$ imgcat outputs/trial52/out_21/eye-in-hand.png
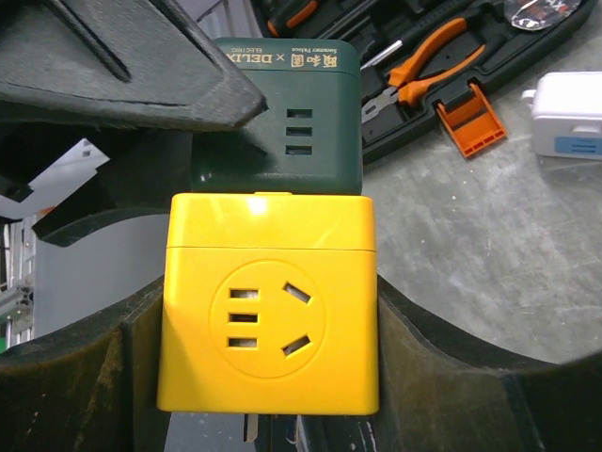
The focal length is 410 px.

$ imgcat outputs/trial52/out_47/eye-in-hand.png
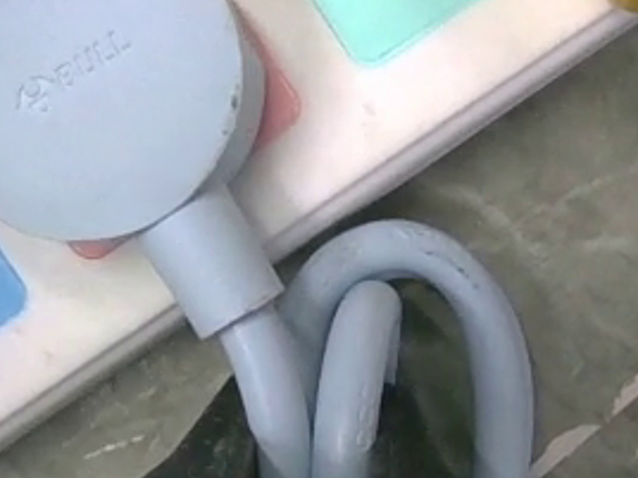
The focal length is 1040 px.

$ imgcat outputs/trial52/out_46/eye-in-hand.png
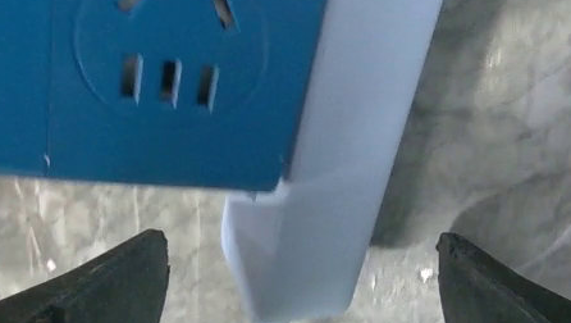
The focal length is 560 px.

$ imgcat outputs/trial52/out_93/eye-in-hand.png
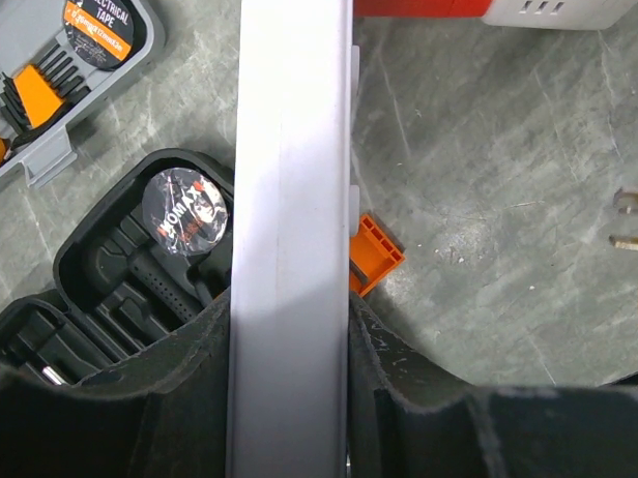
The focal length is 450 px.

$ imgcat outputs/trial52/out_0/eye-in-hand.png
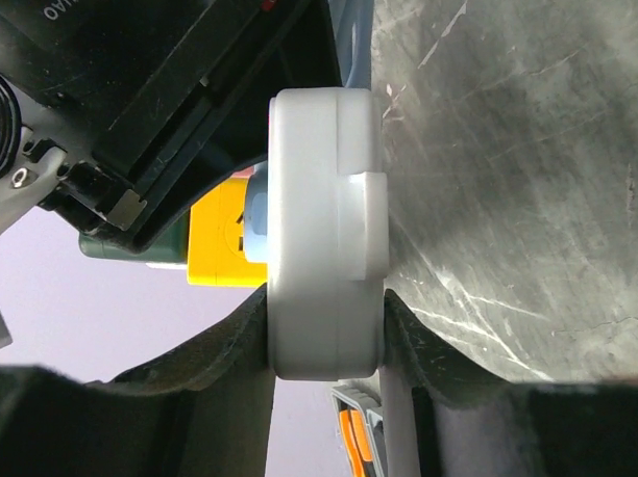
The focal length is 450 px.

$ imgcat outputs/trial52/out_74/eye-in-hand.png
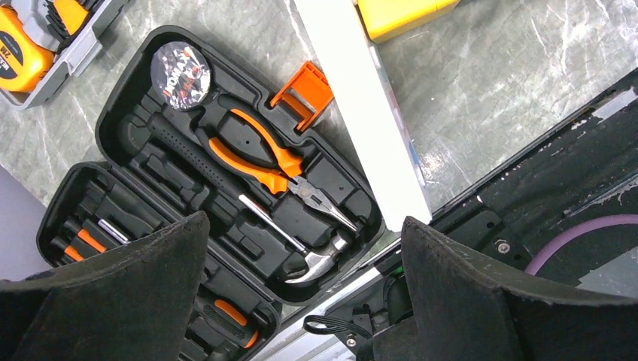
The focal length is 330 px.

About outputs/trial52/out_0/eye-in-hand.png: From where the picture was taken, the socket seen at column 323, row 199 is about 11.7 centimetres away.
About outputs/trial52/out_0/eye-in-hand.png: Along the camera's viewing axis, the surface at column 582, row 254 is 16.3 centimetres out.
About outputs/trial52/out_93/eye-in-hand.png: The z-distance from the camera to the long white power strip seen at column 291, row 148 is 11.4 centimetres.
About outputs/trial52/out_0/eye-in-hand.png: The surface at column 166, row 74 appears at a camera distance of 11.0 centimetres.
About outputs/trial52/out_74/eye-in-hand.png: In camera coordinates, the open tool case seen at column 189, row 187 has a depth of 29.7 centimetres.
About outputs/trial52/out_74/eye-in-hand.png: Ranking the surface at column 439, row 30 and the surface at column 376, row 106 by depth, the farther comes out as the surface at column 439, row 30.
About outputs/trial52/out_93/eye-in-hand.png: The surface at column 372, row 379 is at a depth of 7.8 centimetres.
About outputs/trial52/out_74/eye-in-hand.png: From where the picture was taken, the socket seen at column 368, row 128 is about 20.4 centimetres away.
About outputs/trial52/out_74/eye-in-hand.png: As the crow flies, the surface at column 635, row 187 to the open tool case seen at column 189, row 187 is 37.4 centimetres.
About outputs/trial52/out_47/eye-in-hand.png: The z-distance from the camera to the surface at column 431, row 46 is 12.5 centimetres.
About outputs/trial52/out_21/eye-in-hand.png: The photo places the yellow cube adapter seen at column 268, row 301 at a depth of 10.9 centimetres.
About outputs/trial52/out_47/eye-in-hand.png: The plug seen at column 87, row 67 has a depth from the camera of 11.1 centimetres.
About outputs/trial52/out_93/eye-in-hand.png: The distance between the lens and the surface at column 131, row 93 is 27.1 centimetres.
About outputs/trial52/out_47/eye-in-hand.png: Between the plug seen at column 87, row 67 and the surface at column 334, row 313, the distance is 4.0 centimetres.
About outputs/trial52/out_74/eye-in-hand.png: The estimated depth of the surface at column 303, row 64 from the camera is 27.3 centimetres.
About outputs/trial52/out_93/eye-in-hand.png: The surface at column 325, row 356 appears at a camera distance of 11.0 centimetres.
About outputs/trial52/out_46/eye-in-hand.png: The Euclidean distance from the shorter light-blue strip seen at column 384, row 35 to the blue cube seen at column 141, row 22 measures 4.5 centimetres.
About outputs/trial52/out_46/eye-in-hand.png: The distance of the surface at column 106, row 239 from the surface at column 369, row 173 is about 16.2 centimetres.
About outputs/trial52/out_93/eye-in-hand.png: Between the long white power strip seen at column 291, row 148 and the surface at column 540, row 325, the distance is 22.4 centimetres.
